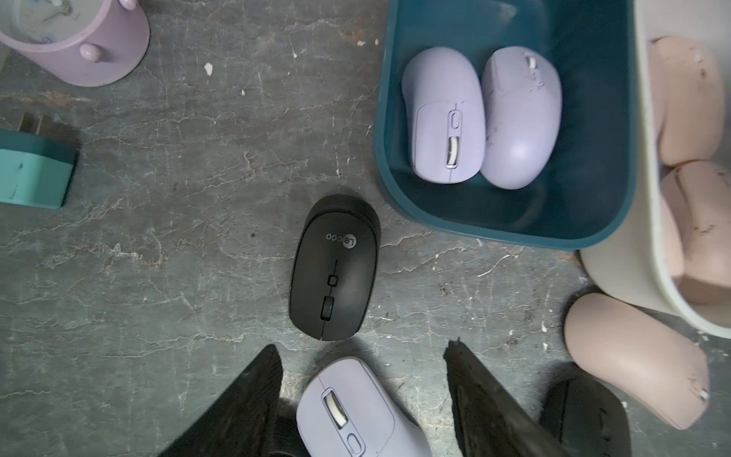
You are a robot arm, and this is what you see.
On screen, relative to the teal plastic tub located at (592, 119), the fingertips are lower.
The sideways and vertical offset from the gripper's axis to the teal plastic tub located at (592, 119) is 16.6 cm to the right and 6.4 cm up.
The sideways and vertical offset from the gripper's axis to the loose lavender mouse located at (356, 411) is 0.5 cm to the left and 8.8 cm down.
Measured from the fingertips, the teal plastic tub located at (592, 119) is 22.2 cm away.
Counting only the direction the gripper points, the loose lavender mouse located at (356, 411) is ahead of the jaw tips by 3.1 cm.
